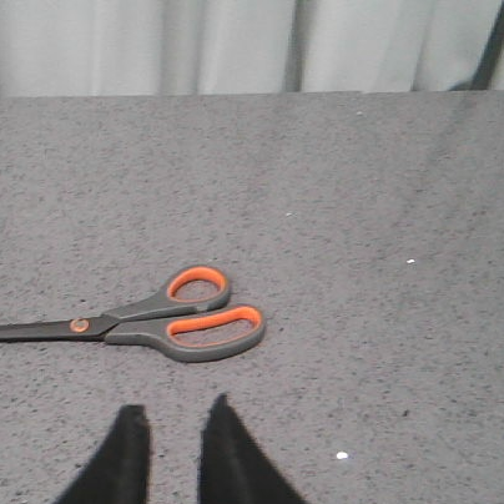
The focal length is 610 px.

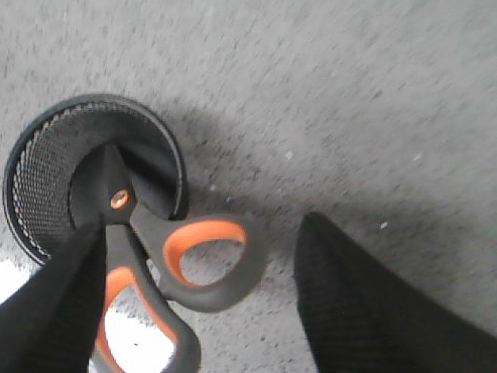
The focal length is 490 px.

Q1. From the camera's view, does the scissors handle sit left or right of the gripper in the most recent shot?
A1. Left

